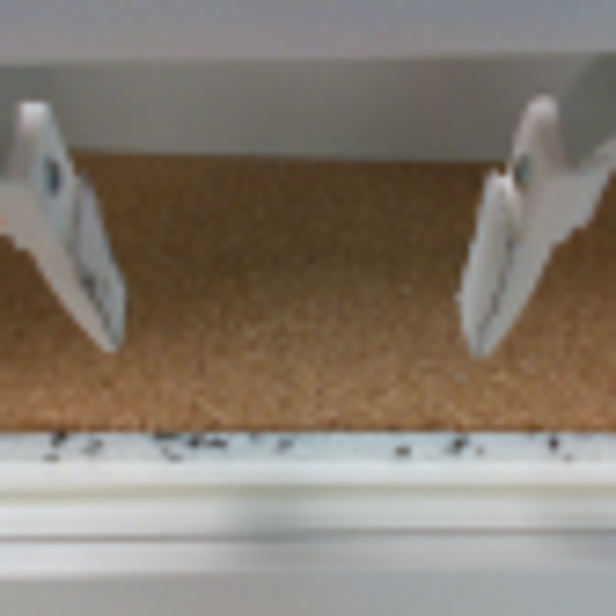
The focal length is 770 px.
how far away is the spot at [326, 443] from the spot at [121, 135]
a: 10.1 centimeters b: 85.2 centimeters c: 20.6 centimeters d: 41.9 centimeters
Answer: c: 20.6 centimeters
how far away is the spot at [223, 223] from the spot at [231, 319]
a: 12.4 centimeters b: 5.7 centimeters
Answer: b: 5.7 centimeters
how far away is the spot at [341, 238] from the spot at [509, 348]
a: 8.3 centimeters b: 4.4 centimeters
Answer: a: 8.3 centimeters
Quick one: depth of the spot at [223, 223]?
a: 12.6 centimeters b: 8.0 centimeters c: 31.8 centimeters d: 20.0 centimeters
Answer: c: 31.8 centimeters
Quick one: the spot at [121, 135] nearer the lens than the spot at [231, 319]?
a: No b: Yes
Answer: a: No
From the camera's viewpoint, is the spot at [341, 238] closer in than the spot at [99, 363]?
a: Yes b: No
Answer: b: No
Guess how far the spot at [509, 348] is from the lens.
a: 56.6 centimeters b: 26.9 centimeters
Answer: b: 26.9 centimeters
